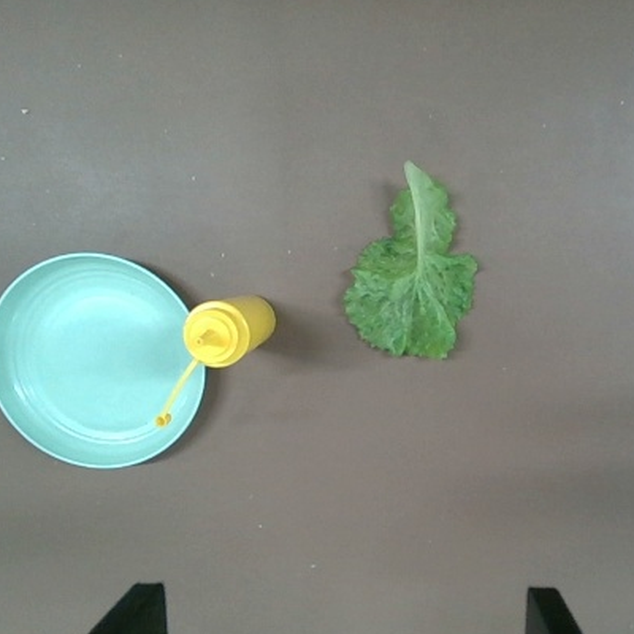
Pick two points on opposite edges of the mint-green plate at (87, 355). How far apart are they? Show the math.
True size ~ 19.9 cm
Edge pixels: (63, 255), (120, 466)
Size in pixels = sqrt((120 - 63)**2 + (466 - 255)**2) = 219 px
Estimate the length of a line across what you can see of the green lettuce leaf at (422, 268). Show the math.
True size ~ 14.0 cm
Edge pixels: (382, 349), (451, 211)
Size in pixels = sqrt((451 - 382)**2 + (349 - 211)**2) = 154 px
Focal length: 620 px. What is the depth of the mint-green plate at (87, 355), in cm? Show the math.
Depth = focal length * true size / size in pixels = 620 * 19.9 / 219 = 56.3 cm
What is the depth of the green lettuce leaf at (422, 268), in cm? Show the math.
Depth = focal length * true size / size in pixels = 620 * 14.0 / 154 = 56.4 cm
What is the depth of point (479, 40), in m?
0.537
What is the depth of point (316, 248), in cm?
56.6
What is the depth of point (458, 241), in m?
0.568
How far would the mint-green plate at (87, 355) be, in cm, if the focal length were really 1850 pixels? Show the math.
Depth = focal length * true size / size in pixels = 1850 * 19.9 / 219 = 168.1 cm
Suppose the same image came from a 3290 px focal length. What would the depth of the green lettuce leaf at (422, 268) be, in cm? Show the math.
Depth = focal length * true size / size in pixels = 3290 * 14.0 / 154 = 299.1 cm
